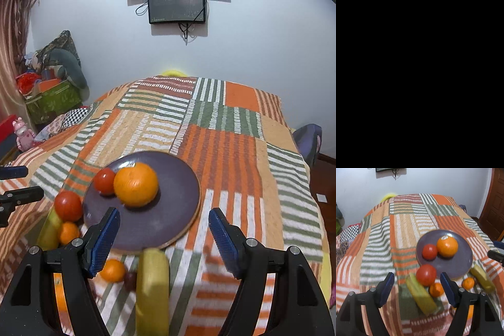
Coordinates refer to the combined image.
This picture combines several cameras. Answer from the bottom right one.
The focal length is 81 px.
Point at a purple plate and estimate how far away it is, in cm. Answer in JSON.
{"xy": [455, 265], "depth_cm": 22.9}
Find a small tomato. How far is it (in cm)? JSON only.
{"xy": [429, 251], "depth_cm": 22.0}
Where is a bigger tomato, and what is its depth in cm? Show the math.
Position in the image: (426, 275)
Edge pixels: (421, 284), (432, 265)
Size in the image = √((432 - 421)² + (284 - 265)²) = 22 px
Actual size ≈ 4.8 cm
Depth = focal length · actual size / size in the image = 81 · 4.8 / 22 = 17.7 cm
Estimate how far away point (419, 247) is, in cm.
25.8
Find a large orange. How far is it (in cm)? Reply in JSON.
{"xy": [447, 247], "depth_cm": 21.2}
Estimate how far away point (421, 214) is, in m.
0.376
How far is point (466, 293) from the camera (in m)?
0.064
